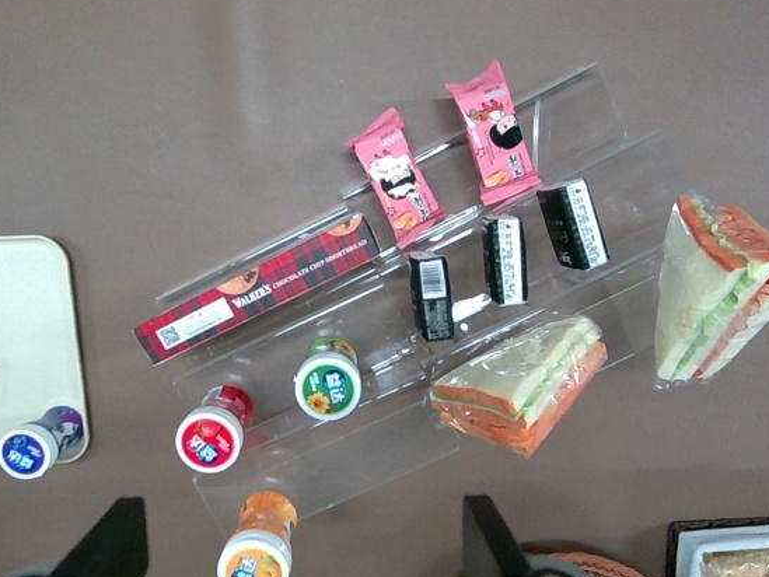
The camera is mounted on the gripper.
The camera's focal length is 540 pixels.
Q1. If the image were flipped only top to bottom, which side of the sandwich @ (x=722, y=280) would the shiny pink packet @ (x=383, y=150) be on, right or left?
A1. left

Q2. Starting from the centre of the picture, which direction leads away from the sandwich, left or right?
A2. left

Q3. Measuring distance in pixels from the image's bottom edge, which of the shiny pink packet @ (x=383, y=150) or the sandwich is closer?
A3. the sandwich

